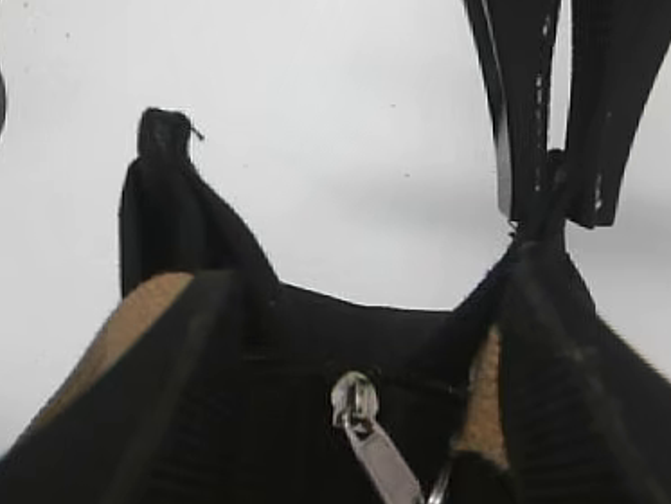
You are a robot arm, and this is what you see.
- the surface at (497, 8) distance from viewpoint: 16.0 cm.
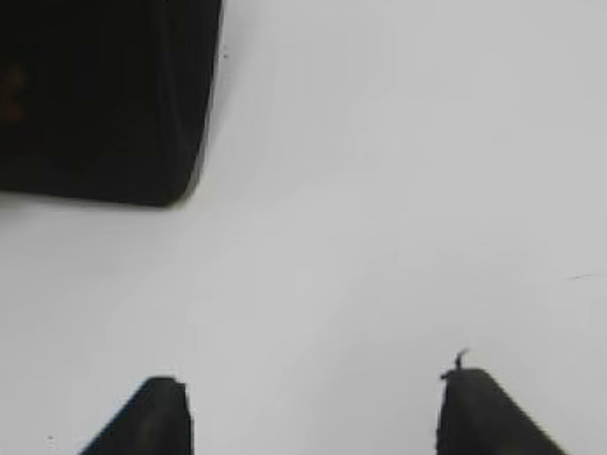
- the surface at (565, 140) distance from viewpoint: 44.4 cm.
